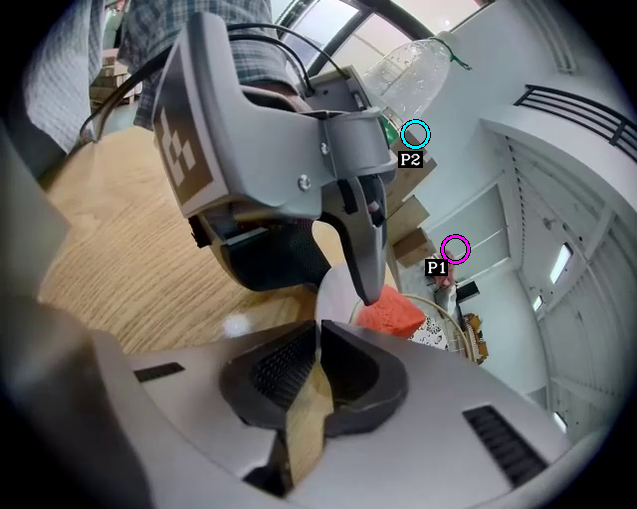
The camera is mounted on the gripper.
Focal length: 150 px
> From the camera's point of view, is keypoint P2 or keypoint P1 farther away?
keypoint P1
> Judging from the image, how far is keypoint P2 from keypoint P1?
about 297 cm
